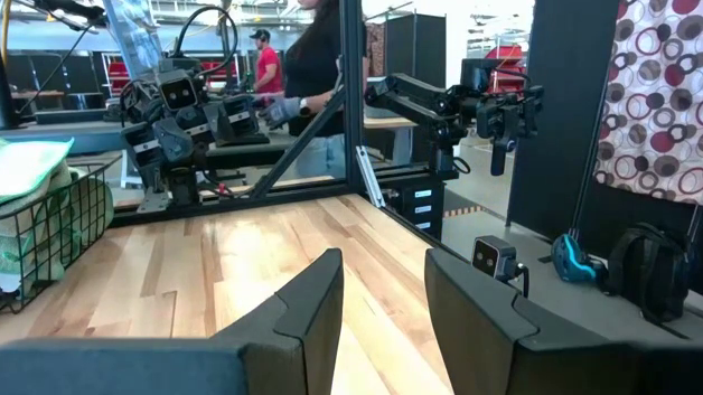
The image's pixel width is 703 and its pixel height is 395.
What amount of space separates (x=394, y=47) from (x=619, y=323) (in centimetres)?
358.9

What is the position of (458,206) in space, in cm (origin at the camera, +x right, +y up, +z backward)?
(102.1, -8.6, -346.5)

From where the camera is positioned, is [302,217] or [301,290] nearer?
[301,290]

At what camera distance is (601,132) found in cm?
224.1

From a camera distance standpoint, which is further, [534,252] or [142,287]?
[534,252]

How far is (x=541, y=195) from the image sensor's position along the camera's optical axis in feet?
8.917

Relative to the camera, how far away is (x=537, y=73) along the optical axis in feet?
8.512

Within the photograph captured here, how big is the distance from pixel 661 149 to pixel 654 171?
0.128 m

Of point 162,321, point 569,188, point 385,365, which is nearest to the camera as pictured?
point 385,365

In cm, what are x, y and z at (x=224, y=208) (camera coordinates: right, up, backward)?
(-25.8, -2.3, -73.6)

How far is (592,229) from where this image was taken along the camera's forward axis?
2374mm

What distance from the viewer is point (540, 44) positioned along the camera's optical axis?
254.9 centimetres

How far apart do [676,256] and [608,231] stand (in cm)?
53.8

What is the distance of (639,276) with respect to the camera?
6.242 feet

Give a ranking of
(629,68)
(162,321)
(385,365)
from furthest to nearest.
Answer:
1. (629,68)
2. (162,321)
3. (385,365)

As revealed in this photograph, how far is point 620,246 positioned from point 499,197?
156.6cm

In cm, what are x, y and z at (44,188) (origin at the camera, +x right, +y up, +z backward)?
(-37.3, 1.1, -43.6)

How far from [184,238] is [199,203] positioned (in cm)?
13.2

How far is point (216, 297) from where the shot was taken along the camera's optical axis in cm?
44.3

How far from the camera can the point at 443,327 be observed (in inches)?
3.52

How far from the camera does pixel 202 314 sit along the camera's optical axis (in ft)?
1.341

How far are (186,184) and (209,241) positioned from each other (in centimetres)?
17.0

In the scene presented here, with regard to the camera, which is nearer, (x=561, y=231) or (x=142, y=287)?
(x=142, y=287)
